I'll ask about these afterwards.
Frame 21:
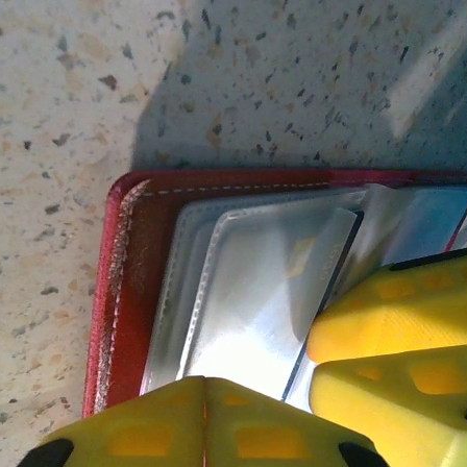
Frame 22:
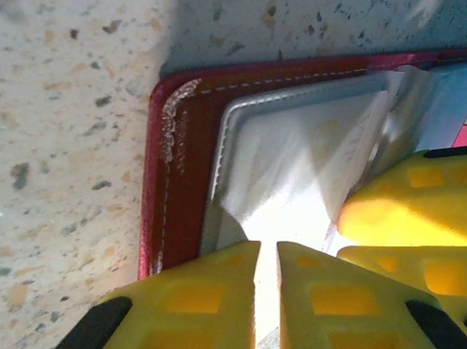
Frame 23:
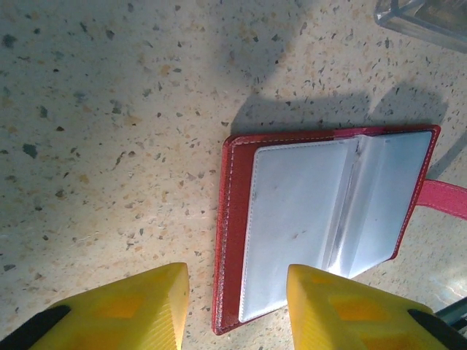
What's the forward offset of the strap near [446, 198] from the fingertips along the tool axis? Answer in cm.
approx. 10.9 cm

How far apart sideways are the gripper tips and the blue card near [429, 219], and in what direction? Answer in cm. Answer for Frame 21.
right 7.9 cm

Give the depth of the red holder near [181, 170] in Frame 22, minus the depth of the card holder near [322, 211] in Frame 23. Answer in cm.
-7.8 cm

